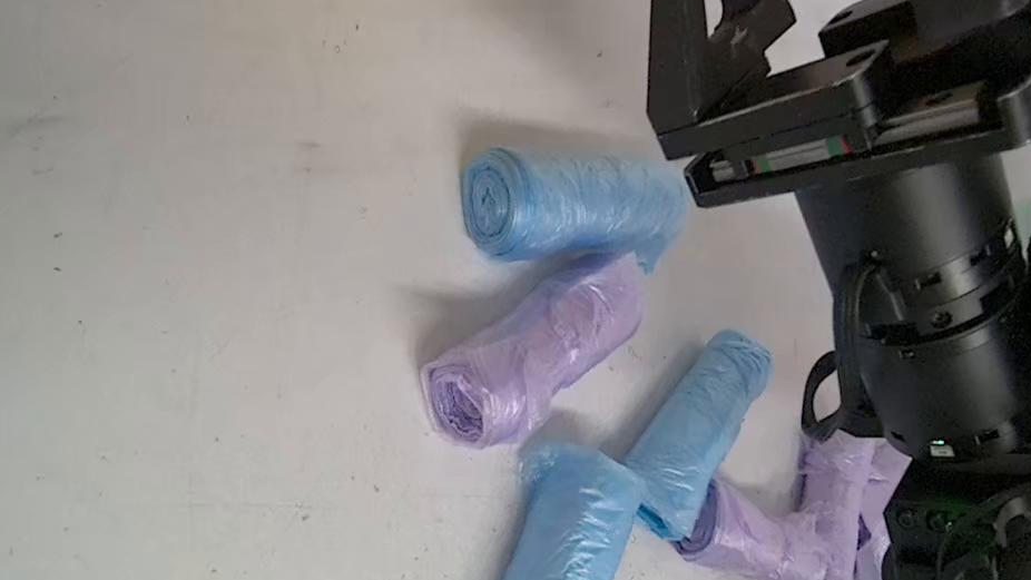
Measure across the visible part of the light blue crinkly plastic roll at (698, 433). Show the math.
Actual span ≈ 3.9 cm
Edge pixels: (657, 412), (729, 449)
Span in the image = √((729 − 657)² + (449 − 412)²) = 81 px
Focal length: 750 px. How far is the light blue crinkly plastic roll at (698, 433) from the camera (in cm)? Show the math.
Distance from the camera = focal length × actual span ÷ span in the image = 750 × 3.9 ÷ 81 = 36.1 cm
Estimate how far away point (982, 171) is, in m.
0.209
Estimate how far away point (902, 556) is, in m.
0.260
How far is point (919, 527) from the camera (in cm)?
25.3
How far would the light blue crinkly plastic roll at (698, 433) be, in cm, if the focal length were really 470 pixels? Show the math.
Distance from the camera = focal length × actual span ÷ span in the image = 470 × 3.9 ÷ 81 = 22.6 cm
